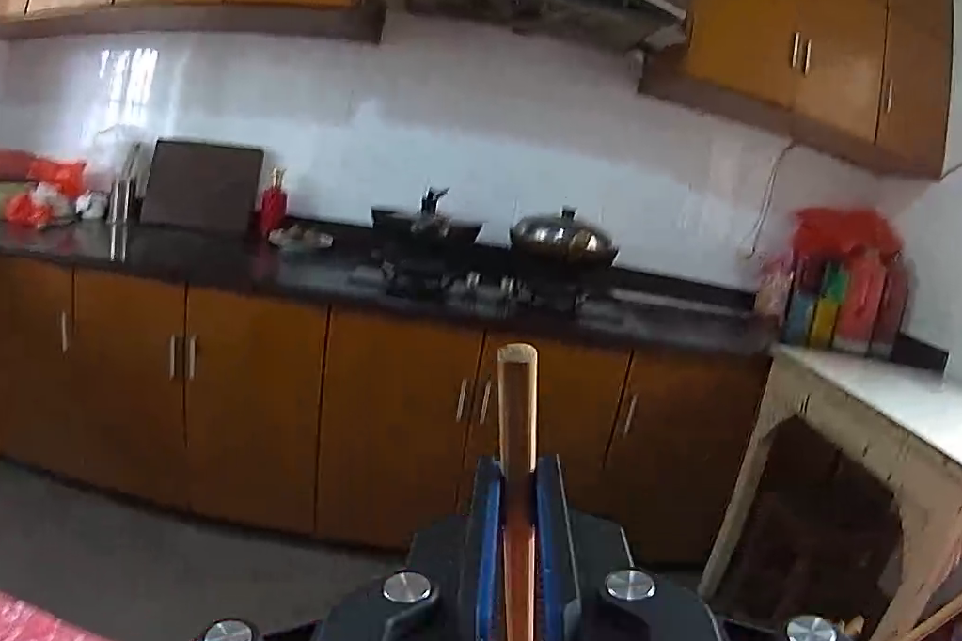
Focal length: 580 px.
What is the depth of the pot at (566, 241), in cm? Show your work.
Actual size ~ 28.6 cm
Edge pixels: (515, 224), (615, 247)
Size in the image = sqrt((615 - 515)**2 + (247 - 224)**2) = 103 px
Distance = focal length * actual size / size in the image = 580 * 28.6 / 103 = 161.0 cm
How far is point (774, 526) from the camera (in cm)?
130.6
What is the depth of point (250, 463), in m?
1.401
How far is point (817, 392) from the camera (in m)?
1.229
